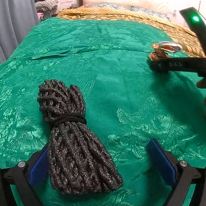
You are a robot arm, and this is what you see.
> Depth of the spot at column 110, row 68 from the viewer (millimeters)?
195
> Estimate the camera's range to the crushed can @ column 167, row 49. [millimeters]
160
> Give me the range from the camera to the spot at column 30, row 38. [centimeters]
33.1
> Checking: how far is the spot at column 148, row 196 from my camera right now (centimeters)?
7.2
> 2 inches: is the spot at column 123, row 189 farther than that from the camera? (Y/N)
Y
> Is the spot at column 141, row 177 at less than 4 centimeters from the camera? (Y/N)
N
